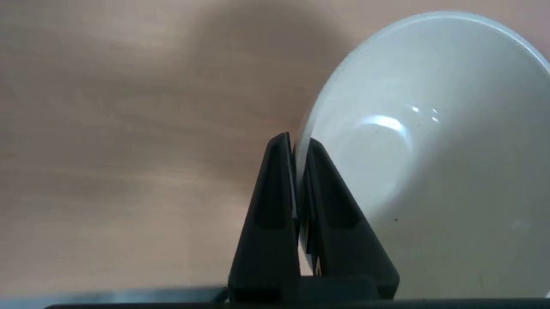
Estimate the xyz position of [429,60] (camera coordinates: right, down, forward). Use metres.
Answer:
(0.076, -0.048, 0.136)

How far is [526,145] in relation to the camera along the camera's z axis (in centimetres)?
13.9

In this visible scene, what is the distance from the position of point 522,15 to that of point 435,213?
0.204m

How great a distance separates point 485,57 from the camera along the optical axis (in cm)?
12.6

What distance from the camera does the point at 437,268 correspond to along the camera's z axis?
0.489 ft

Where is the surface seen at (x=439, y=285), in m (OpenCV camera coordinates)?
(0.086, 0.066, 0.143)

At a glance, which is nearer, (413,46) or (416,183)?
(413,46)

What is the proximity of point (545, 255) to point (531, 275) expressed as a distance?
0.038ft

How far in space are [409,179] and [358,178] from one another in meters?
0.034

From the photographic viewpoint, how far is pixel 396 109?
160 mm

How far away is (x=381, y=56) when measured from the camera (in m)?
0.130

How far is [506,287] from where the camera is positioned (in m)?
0.130

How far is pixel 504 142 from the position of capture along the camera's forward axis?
0.146 meters

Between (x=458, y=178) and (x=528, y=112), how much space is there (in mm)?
47

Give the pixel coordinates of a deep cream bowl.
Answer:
(430, 172)

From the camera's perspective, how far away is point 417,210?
16.7 centimetres

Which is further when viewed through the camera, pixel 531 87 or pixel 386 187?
pixel 386 187
